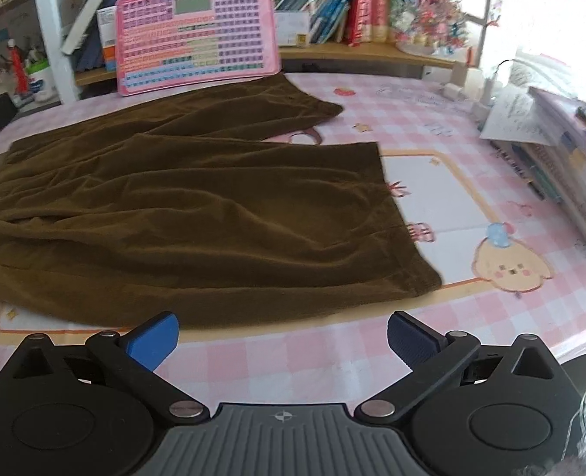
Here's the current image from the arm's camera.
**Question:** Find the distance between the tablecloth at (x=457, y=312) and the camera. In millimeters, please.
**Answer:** 227 millimeters.

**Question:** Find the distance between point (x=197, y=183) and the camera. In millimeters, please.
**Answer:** 306 millimeters.

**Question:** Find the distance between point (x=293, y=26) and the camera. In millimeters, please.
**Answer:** 566 millimeters.

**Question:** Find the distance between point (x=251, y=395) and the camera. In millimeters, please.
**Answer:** 184 millimeters.

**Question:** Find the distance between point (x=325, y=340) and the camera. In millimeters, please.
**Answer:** 211 millimeters.

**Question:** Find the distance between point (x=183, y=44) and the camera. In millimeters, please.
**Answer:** 513 millimeters.

